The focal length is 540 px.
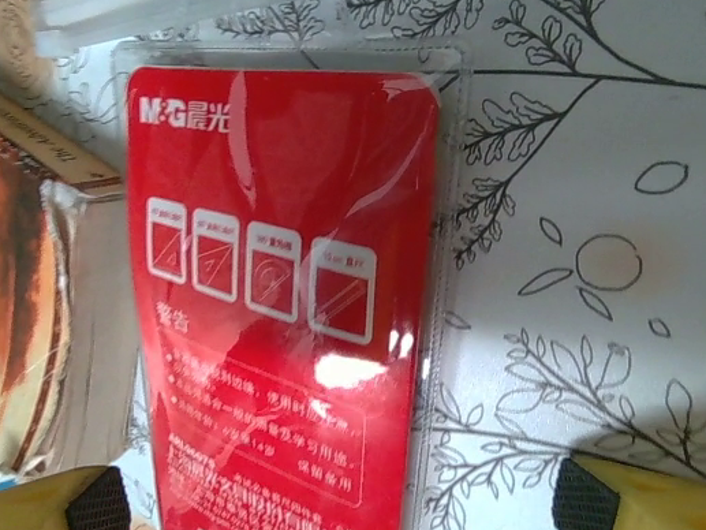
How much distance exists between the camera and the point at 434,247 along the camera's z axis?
0.315 feet

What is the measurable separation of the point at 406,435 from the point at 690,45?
0.08 meters

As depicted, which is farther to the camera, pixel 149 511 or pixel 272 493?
pixel 149 511

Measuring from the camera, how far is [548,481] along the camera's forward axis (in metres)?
0.10

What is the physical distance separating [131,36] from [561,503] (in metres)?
0.14

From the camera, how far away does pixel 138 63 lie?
12.8cm

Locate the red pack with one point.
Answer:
(283, 328)

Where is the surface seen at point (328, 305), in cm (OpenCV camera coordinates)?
(-0.5, 0.8, 10.3)

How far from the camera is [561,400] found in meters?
0.09

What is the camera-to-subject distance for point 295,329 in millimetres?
108

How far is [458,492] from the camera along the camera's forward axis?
10.7 cm

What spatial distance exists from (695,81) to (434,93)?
35 mm

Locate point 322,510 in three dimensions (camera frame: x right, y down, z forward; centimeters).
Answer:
(-0.7, 5.5, 11.8)

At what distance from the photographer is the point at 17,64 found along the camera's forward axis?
161mm

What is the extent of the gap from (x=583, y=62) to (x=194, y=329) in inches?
3.74

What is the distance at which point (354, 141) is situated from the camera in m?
0.09

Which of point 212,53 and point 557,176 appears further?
point 212,53

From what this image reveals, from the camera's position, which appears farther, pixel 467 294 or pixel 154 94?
pixel 154 94
